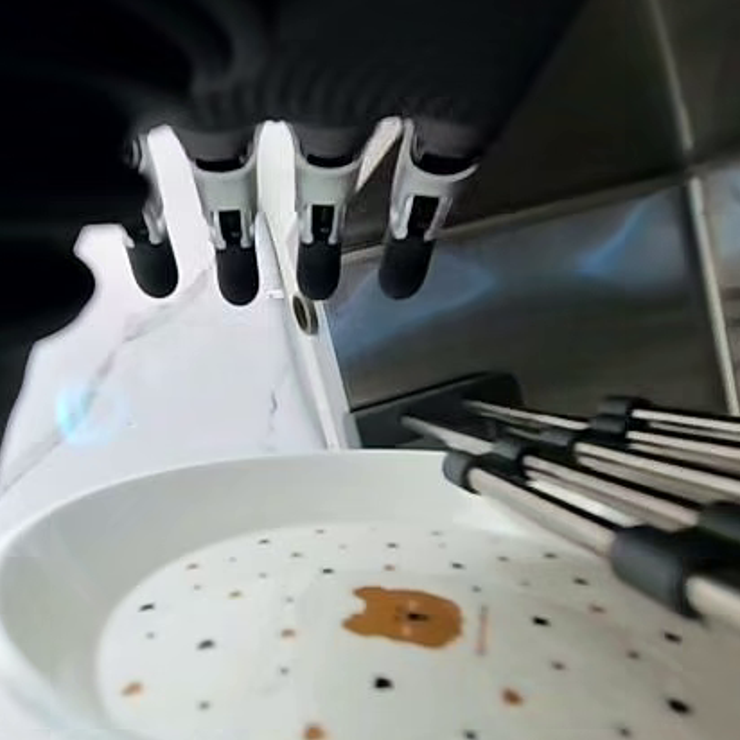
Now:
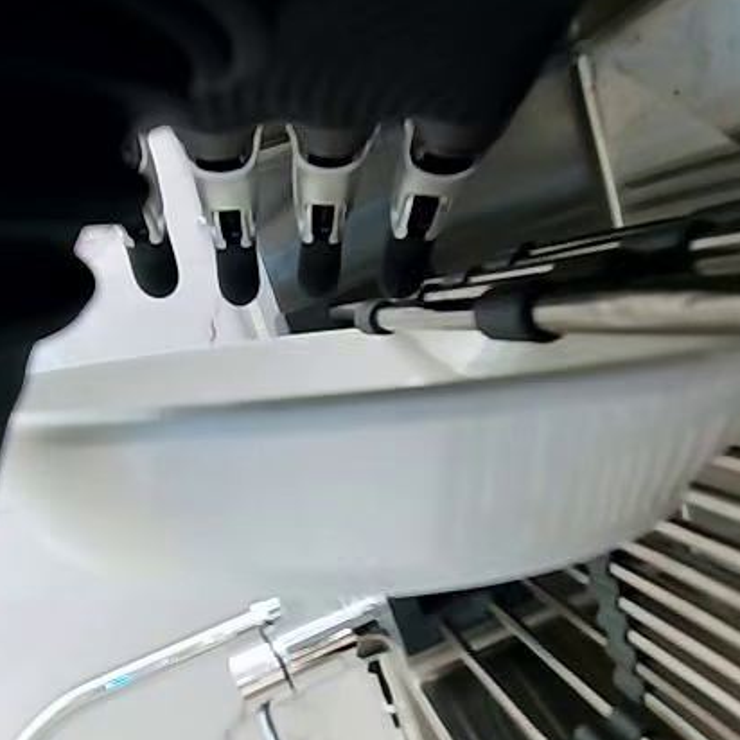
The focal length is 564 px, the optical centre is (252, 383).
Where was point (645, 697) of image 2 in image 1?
out of view
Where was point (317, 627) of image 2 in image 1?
out of view
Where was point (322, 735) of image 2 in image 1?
out of view
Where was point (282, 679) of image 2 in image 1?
out of view
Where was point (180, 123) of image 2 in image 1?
on the gripper
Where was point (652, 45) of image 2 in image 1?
out of view
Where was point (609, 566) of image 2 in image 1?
out of view
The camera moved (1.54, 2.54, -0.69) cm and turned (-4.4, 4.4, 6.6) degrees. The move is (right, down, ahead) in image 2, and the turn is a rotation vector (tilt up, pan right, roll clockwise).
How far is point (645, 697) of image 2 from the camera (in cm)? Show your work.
In image 1: out of view, so can't triangulate
Estimated depth ≈ 25.2 cm
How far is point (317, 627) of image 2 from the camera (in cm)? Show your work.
In image 1: out of view, so can't triangulate
Estimated depth ≈ 38.7 cm
